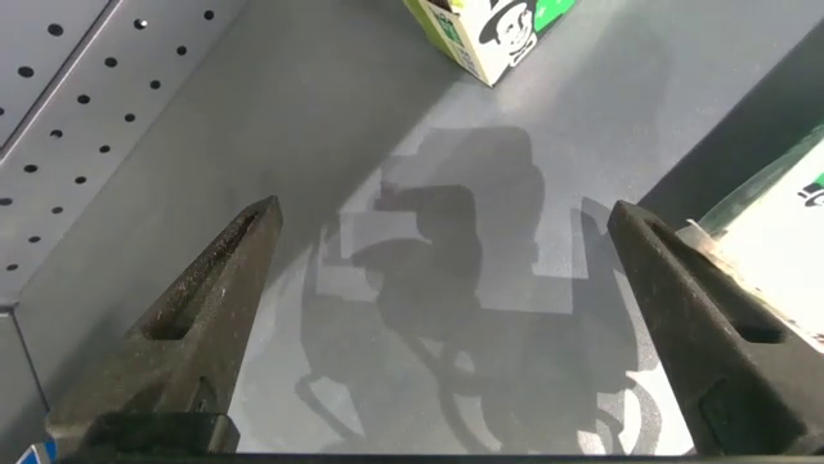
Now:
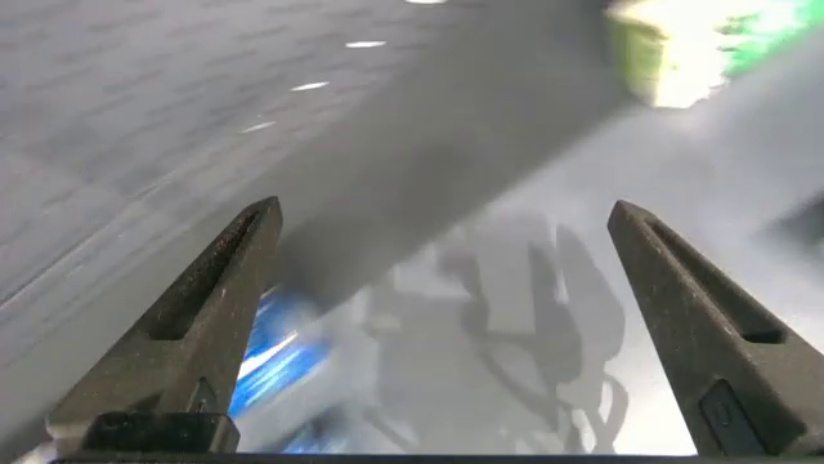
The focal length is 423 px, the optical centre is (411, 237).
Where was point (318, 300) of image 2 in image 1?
hidden
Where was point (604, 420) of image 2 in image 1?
out of view
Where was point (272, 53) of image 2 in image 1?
out of view
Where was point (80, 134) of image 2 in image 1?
out of view
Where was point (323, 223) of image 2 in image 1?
[122, 302]
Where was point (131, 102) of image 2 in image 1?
out of view
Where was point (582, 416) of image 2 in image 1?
out of view
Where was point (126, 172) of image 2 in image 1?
out of view
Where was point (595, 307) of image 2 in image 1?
[433, 369]
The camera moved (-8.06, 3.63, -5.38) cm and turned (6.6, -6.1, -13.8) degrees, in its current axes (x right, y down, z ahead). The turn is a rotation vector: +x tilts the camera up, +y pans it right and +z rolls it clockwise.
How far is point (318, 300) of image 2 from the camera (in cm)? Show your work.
In image 1: hidden, so can't triangulate
Estimated depth: about 27.7 cm
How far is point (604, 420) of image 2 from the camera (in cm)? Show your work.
In image 1: out of view, so can't triangulate
Estimated depth: about 18.9 cm
